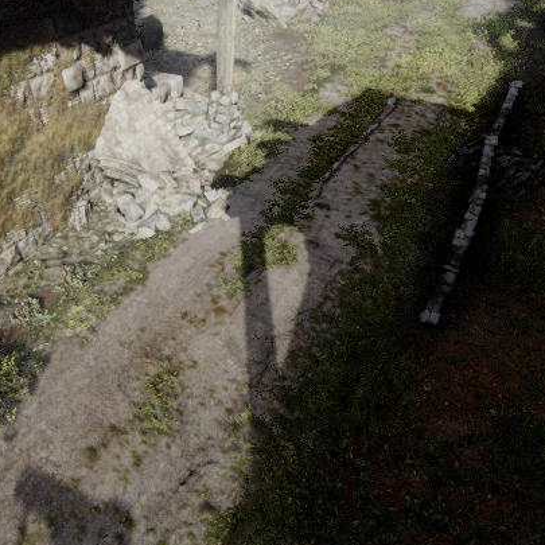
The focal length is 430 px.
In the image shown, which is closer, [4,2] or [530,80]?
[4,2]

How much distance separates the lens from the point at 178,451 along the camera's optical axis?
5395 mm

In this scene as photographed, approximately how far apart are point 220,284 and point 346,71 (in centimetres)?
1002

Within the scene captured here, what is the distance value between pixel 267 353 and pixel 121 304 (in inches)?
101

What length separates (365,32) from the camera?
16.5 metres

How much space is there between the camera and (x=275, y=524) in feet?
16.3

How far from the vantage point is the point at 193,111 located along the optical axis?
1091 centimetres

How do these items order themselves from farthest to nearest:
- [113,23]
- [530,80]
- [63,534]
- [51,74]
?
[530,80] → [113,23] → [51,74] → [63,534]

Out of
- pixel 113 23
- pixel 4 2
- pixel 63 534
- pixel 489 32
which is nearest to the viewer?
pixel 63 534

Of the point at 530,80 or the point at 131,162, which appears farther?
the point at 530,80

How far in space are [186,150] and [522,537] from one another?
9.18 meters

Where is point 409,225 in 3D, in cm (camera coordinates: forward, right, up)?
(890, 268, 92)

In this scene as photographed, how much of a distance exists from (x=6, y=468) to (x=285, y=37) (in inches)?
649

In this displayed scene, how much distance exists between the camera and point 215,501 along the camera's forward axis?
198 inches

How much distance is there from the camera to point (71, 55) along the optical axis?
741 cm

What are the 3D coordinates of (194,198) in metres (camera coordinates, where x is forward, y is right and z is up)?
(8.88, -1.66, 1.53)

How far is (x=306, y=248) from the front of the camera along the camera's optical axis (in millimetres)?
8258

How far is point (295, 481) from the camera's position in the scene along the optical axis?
5.31 metres

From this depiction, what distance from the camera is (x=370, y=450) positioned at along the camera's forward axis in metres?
5.76

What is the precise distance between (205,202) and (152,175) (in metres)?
1.34

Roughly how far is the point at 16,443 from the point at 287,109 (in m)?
10.3

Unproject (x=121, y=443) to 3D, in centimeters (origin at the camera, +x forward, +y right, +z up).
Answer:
(542, -199, -225)

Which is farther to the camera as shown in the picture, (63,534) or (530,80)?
(530,80)
